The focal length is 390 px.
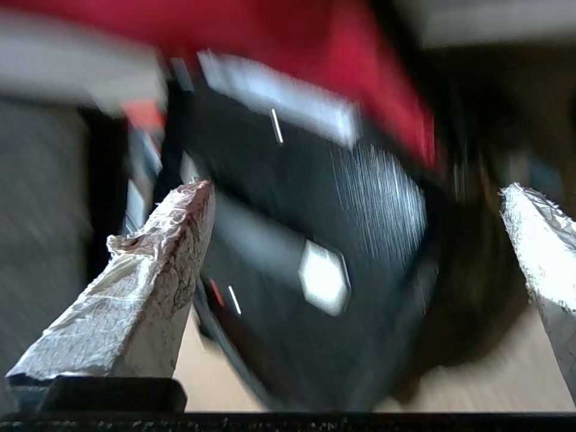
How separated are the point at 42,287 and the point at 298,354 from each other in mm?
669

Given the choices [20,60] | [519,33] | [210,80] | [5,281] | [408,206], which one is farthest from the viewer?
[5,281]

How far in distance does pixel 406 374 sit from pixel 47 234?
27.43 inches

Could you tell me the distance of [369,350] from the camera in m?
0.205

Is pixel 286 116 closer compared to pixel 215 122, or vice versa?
pixel 286 116

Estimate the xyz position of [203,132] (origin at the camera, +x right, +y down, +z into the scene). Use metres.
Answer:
(-0.069, -0.069, 0.331)

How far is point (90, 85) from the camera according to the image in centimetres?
59.4

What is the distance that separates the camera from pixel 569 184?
10.54 inches

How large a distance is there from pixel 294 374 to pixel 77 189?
634mm

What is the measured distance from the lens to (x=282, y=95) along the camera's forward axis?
260 mm

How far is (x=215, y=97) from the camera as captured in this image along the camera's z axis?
0.313m

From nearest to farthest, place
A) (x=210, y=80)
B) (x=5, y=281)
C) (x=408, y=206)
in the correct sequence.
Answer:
(x=408, y=206), (x=210, y=80), (x=5, y=281)

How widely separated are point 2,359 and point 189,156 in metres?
0.623

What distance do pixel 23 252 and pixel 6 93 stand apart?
0.264 meters

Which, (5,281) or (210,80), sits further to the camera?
(5,281)

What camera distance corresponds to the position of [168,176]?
366 millimetres

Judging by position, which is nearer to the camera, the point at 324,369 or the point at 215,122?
the point at 324,369

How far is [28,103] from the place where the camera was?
2.221ft

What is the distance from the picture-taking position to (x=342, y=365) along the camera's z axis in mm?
218

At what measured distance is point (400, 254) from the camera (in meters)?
0.192

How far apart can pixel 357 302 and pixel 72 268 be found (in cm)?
71.9

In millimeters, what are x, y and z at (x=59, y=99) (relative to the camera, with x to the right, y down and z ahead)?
(-392, -201, 712)

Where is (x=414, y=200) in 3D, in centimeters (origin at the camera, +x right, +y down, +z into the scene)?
(6.4, -0.8, 19.1)
